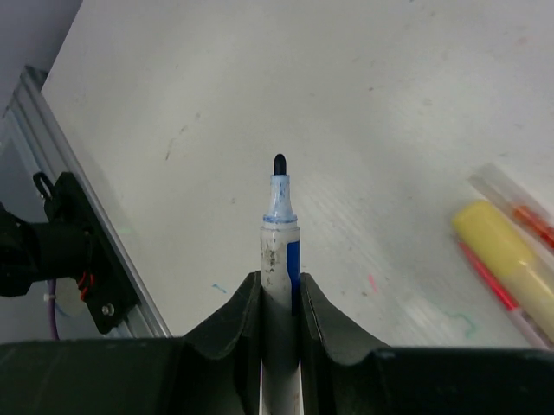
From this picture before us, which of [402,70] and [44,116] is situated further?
[44,116]

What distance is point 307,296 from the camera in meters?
0.111

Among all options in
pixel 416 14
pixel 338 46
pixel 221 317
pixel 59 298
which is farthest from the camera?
pixel 59 298

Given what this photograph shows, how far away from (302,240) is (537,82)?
0.177 metres

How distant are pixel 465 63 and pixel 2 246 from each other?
0.380 meters

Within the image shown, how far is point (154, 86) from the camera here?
1.154 ft

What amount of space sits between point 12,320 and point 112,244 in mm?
278

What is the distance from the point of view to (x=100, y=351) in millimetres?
37

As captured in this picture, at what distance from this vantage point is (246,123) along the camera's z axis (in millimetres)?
292

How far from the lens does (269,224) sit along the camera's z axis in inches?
4.65

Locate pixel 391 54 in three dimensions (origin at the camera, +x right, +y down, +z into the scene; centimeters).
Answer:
(7.4, -10.9, 23.1)

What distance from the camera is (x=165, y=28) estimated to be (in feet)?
1.126

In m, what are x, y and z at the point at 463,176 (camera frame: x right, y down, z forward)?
(0.111, -0.022, 0.209)

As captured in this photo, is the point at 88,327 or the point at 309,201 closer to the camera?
the point at 309,201

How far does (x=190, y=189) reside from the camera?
12.81 inches

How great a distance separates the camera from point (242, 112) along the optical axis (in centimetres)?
29.4

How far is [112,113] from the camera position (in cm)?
38.8

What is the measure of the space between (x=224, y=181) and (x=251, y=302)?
0.692ft

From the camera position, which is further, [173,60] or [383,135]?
[173,60]

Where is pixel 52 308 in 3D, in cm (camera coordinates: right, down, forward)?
(-30.0, 12.3, 43.5)

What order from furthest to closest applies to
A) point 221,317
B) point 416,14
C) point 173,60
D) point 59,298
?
point 59,298 → point 173,60 → point 416,14 → point 221,317

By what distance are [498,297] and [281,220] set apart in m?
0.156

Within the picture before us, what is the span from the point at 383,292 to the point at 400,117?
0.120 metres
